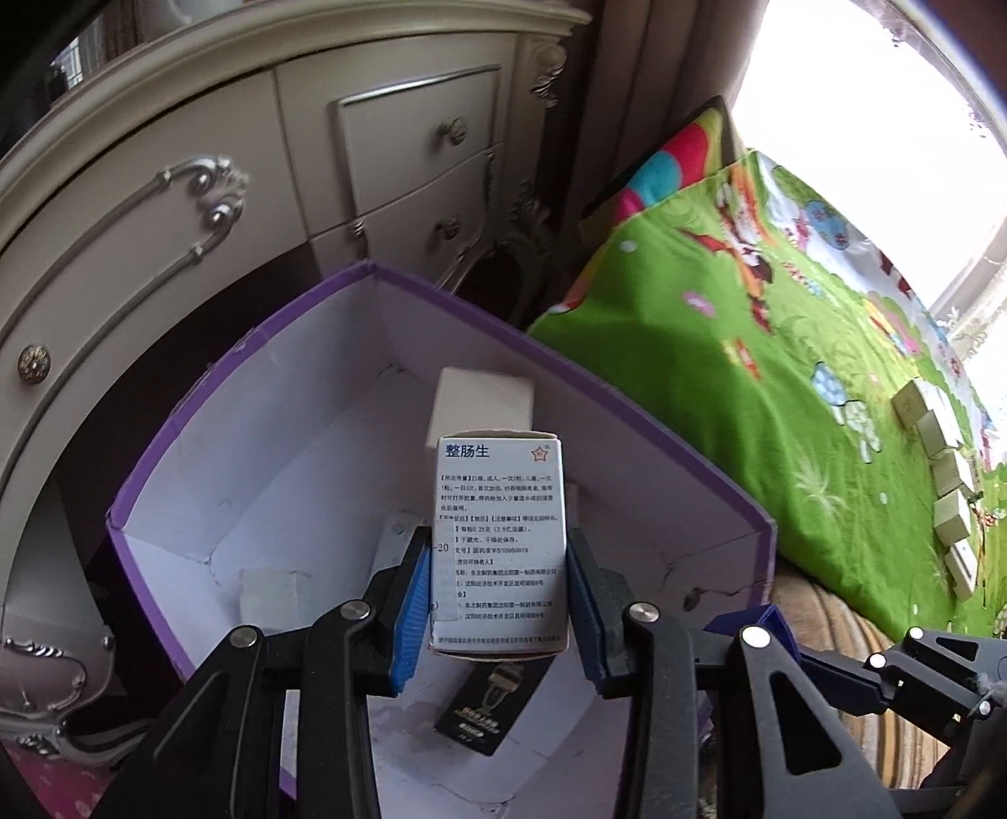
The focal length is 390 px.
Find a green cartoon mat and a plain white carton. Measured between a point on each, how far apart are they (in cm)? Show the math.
Green cartoon mat: pixel (724, 353), depth ~ 19.0 cm
Plain white carton: pixel (485, 404), depth ~ 20.3 cm
Offset across the image ~ 13.9 cm
Depth offset = 20.3 - 19.0 = 1.3 cm
Straight-line distance = sqrt(offset across the image**2 + depth offset**2) = sqrt(13.9**2 + 1.3**2) = 14.0 cm
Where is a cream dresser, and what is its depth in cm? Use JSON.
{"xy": [221, 189], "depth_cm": 16.5}
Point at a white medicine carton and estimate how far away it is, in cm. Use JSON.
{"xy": [501, 542], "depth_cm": 11.0}
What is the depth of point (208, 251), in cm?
19.0
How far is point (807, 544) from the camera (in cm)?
16.7
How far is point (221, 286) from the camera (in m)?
0.22
